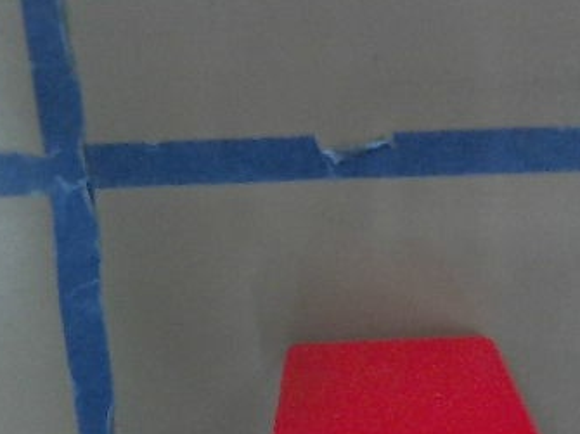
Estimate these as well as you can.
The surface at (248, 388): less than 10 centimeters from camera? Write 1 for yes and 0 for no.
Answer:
0
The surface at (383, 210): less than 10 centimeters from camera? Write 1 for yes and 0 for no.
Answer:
0
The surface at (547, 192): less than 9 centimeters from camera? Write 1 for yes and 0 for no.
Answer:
0
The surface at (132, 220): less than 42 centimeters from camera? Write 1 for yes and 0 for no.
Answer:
1
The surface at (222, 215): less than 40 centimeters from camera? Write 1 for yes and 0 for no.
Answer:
1
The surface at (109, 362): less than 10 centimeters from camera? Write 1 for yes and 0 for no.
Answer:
0
